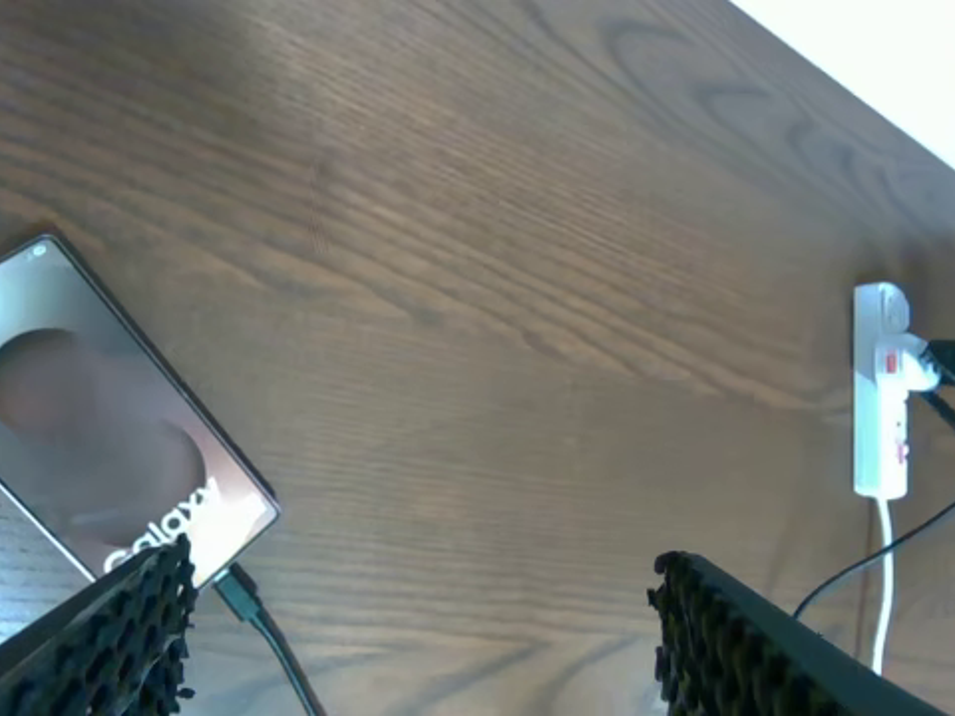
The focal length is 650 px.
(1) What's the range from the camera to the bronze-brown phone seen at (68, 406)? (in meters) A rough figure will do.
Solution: 0.27
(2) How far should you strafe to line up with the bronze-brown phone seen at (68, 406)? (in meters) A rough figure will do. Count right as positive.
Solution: -0.16
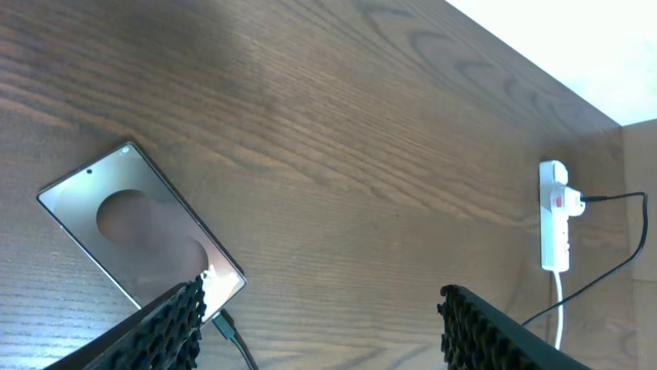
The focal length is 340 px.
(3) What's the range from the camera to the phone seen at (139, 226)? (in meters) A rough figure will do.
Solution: 0.28
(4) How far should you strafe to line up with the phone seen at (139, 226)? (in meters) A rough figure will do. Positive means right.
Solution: -0.16
